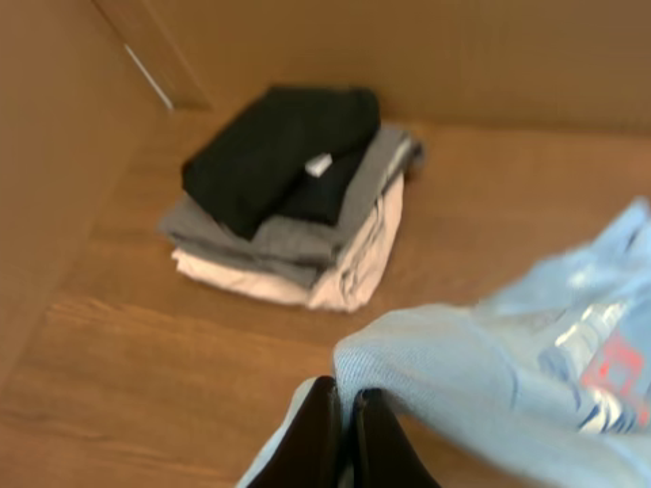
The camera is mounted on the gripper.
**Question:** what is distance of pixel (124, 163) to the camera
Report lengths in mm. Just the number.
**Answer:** 771

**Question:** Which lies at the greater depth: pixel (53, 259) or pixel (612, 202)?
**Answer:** pixel (53, 259)

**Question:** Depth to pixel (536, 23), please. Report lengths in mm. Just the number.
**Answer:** 491

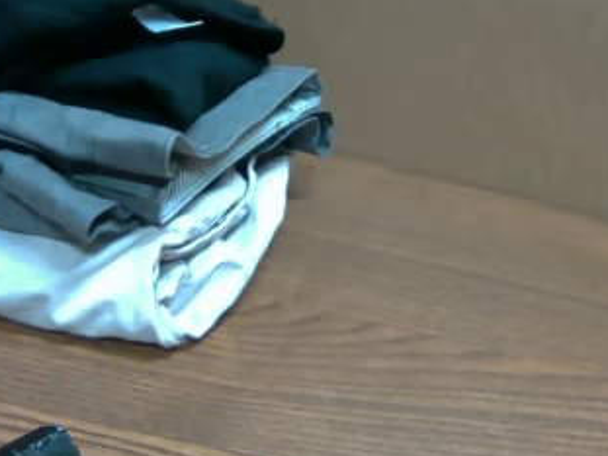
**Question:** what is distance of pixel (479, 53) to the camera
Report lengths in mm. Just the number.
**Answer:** 559

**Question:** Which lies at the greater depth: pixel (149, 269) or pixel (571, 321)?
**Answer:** pixel (571, 321)

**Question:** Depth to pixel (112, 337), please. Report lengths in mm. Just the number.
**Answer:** 349

